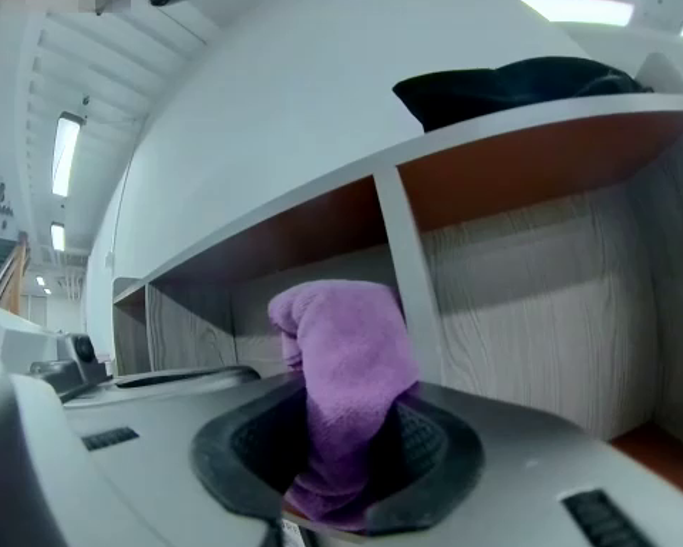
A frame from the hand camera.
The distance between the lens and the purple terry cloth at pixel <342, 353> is 78 mm.
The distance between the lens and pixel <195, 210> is 418 mm.
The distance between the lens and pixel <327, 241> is 191 mm.
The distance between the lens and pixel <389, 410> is 77 mm.
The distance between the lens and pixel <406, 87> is 146 mm.
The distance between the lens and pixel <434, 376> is 97 mm.
